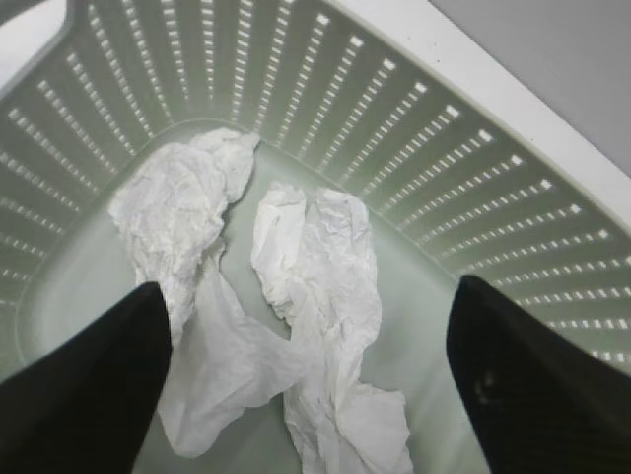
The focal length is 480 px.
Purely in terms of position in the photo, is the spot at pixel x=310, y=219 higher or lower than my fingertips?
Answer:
Higher.
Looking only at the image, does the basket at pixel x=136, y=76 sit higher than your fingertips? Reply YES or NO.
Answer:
YES.
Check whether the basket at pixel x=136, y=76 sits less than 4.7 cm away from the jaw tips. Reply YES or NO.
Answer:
NO.
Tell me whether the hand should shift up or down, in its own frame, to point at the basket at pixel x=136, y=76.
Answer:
Up.
